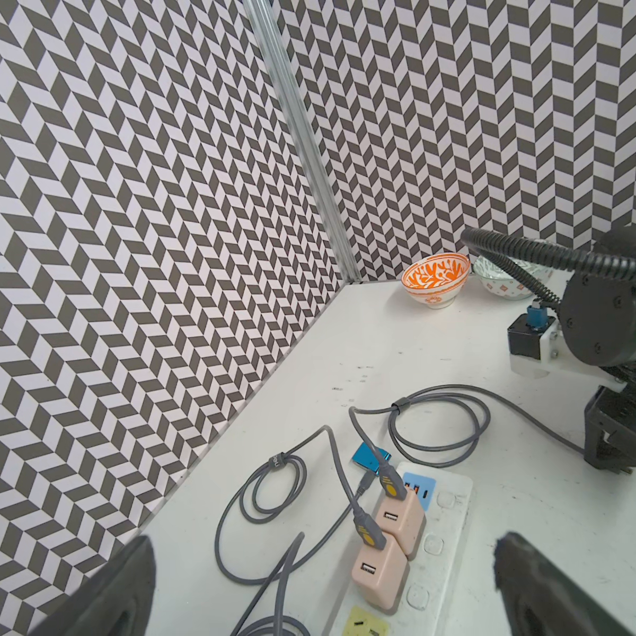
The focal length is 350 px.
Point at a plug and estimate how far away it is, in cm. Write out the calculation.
Position in the image: (381, 566)
Opposite edges: (354, 563), (404, 578)
Size in pixels = sqrt((404 - 354)**2 + (578 - 563)**2) = 52 px
Actual size ~ 4.4 cm
Depth = focal length * actual size / size in pixels = 350 * 4.4 / 52 = 29.6 cm
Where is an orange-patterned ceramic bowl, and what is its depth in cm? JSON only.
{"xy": [434, 279], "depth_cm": 62.5}
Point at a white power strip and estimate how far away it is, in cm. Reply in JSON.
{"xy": [444, 488], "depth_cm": 35.8}
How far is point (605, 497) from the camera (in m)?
0.311
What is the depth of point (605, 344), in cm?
19.3
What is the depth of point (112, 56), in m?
0.457
